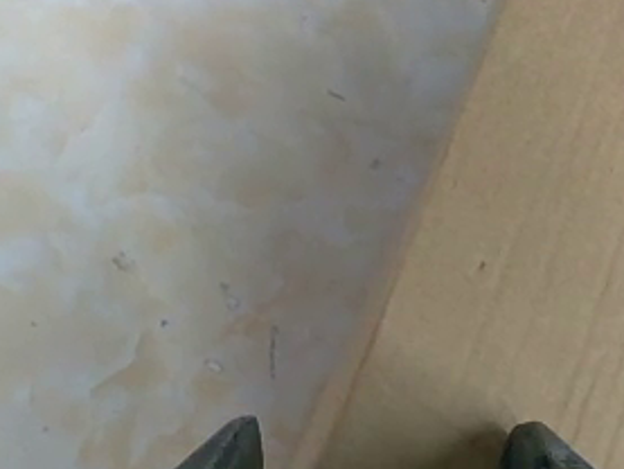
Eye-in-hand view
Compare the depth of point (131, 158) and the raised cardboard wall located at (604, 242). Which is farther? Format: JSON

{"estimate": "point (131, 158)"}

